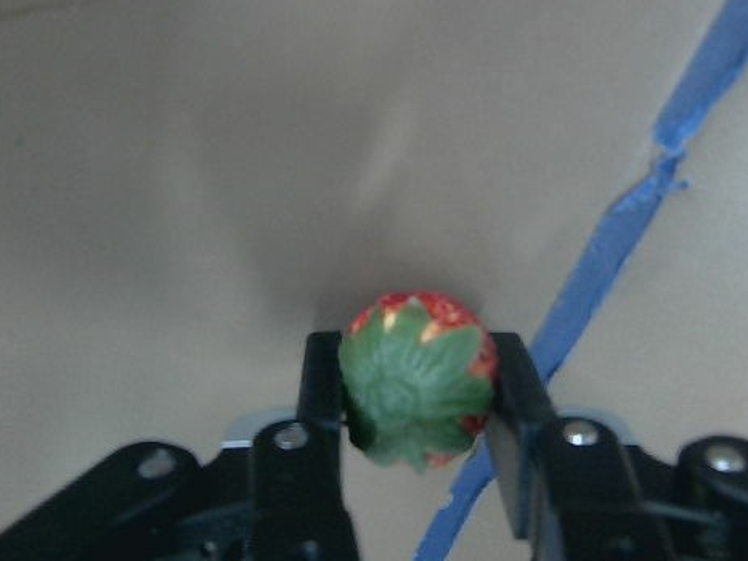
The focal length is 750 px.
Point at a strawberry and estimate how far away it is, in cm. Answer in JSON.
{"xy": [418, 357], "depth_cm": 12.8}
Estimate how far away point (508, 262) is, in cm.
14.5
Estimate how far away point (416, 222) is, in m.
0.14
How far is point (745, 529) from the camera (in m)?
0.10
